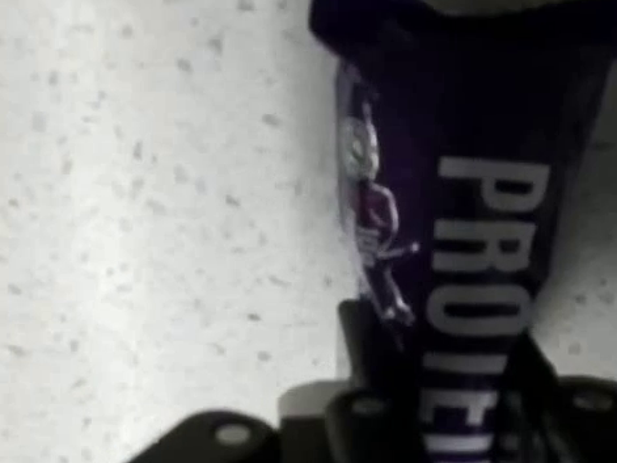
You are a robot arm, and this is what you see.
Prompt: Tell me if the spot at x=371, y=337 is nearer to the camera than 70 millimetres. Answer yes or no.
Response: no

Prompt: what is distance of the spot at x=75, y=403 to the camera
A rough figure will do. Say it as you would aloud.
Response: one hundred ninety-one millimetres

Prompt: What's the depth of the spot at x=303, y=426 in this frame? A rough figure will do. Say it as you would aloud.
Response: one hundred twenty-eight millimetres

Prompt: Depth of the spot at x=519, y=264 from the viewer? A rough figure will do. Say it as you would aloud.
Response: one hundred forty millimetres

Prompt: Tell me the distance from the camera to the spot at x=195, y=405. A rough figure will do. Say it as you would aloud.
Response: one hundred ninety millimetres

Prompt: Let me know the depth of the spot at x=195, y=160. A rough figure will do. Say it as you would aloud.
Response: one hundred seventy millimetres

